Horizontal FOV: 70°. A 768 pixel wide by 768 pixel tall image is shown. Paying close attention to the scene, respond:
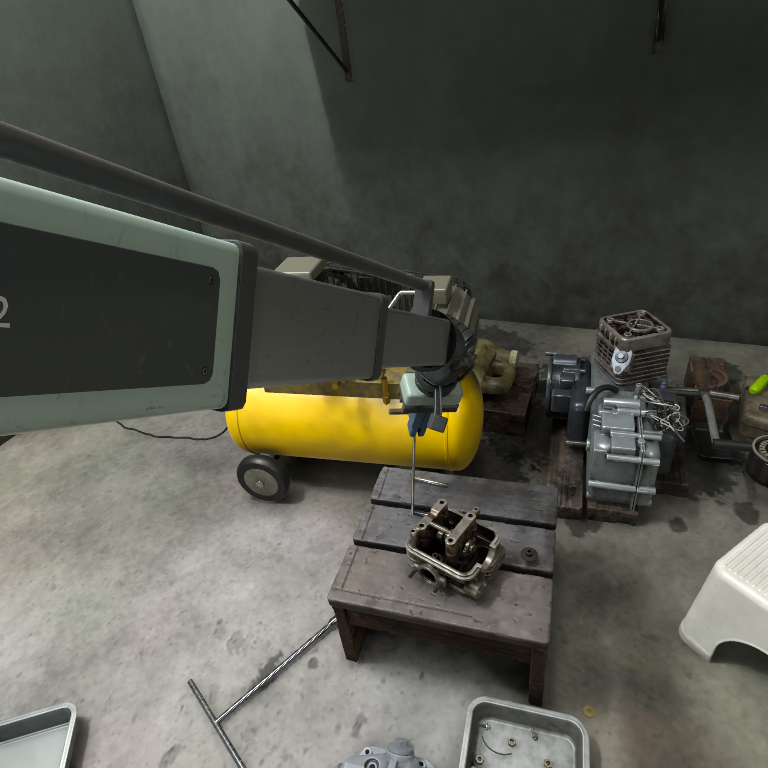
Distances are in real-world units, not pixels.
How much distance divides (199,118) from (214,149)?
114mm

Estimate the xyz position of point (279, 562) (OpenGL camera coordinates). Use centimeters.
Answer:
(-22.8, -39.0, -119.4)

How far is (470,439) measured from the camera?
1157 millimetres

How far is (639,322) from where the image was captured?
49.52 inches

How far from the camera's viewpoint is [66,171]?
0.246 metres

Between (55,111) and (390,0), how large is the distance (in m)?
1.080

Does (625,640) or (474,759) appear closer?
(474,759)

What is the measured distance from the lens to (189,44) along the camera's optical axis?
6.190ft

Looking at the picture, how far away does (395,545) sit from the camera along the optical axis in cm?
95.8

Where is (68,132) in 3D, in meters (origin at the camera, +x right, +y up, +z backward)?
(-1.010, 0.805, -1.749)

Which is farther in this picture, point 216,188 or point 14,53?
point 216,188

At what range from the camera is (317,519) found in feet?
4.215

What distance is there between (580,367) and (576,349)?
465 mm

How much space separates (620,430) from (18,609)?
4.339ft

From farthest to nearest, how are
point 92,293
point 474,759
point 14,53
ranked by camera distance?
1. point 14,53
2. point 474,759
3. point 92,293

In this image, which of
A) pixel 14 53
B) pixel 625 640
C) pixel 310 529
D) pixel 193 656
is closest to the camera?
pixel 625 640

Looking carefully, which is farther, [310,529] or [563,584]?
[310,529]

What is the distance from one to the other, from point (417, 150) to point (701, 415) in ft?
3.769

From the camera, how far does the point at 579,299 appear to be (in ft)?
5.948

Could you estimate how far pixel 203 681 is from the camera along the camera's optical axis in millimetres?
991

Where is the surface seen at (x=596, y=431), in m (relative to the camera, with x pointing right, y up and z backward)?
(0.443, -0.099, -1.140)

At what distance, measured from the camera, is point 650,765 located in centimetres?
80.5

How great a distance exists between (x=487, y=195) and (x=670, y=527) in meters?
1.119
